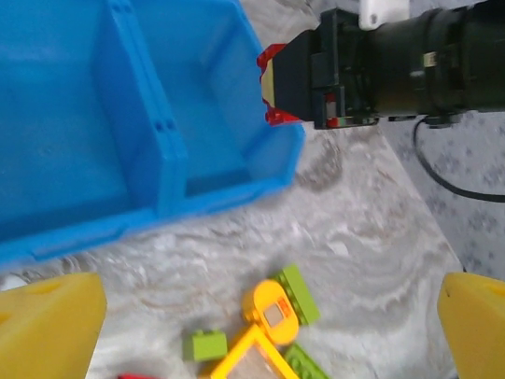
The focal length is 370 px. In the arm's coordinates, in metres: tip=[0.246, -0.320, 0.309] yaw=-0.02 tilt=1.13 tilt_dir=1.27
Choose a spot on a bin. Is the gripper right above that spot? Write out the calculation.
Bin: pixel (244, 174)
Going straight down, the gripper lands at: (97, 370)
Error right in the picture ~ 0.121 m
Error up in the picture ~ 0.223 m
Picture right, in the arm's axes = (cos(yaw), sin(yaw)) = (cos(-0.02), sin(-0.02)) = (1.000, -0.020)
Picture up, in the arm's axes = (-sin(yaw), cos(yaw)) = (0.020, 1.000)
Move = error right * picture right + error up * picture up = 0.121 * (1.000, -0.020) + 0.223 * (0.020, 1.000) = (0.125, 0.221) m
Target = tip + move = (0.246, -0.320) + (0.125, 0.221) = (0.371, -0.099) m
Distance to move = sqrt(0.125**2 + 0.221**2) = 0.254 m
Lined up (within 0.02 m)? 0.254 >= 0.02, so no
